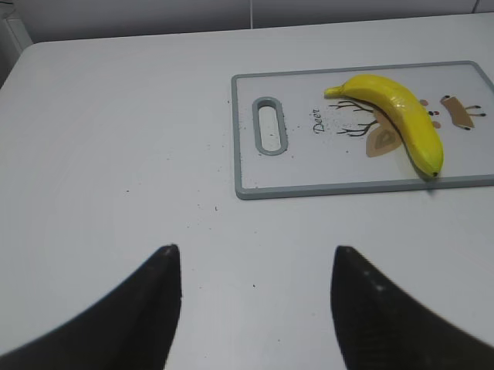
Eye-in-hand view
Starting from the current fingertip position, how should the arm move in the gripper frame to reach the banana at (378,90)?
right 15.8 cm / up 0.3 cm / forward 38.5 cm
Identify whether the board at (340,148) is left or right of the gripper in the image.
right
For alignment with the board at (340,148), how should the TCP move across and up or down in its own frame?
right 10.6 cm / down 5.9 cm
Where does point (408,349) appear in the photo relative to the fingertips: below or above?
below
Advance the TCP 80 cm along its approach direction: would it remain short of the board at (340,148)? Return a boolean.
false
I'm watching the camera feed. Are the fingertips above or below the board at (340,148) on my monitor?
below
